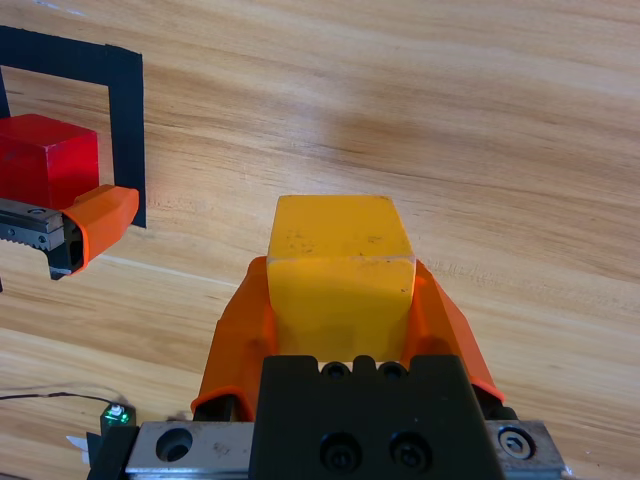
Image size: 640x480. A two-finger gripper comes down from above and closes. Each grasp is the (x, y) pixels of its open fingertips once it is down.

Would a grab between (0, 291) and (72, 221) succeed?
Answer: No

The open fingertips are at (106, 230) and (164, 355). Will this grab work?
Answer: No

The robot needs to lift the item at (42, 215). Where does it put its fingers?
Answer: [[49, 142], [117, 293]]

